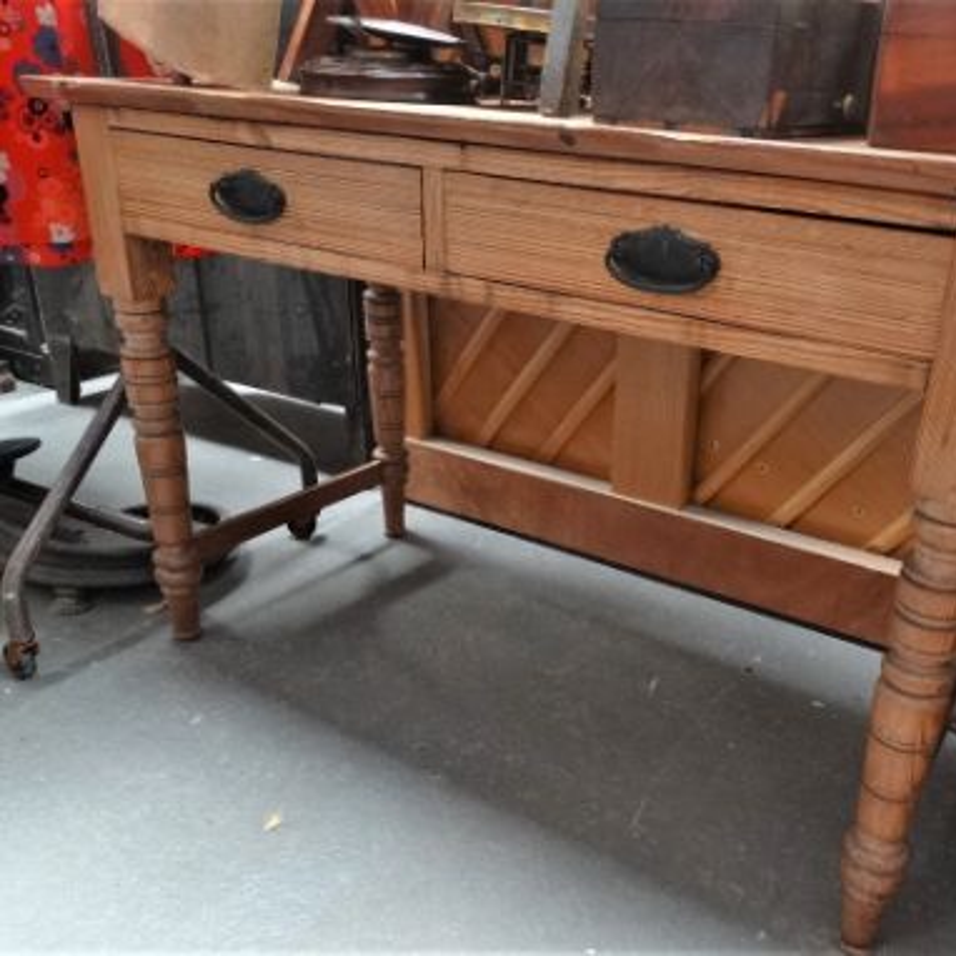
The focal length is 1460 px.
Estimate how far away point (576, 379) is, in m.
2.437
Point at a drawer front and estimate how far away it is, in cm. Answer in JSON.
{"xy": [744, 244], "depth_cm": 138.1}
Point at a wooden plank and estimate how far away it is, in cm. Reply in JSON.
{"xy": [631, 143], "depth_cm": 138.4}
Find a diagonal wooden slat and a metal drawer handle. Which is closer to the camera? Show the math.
Diagonal wooden slat: at (842, 464), depth ≈ 217.7 cm
Metal drawer handle: at (661, 261), depth ≈ 142.2 cm
Comparison: 142.2 < 217.7
Closer to the camera: metal drawer handle
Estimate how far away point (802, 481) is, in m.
2.246
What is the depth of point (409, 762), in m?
1.895
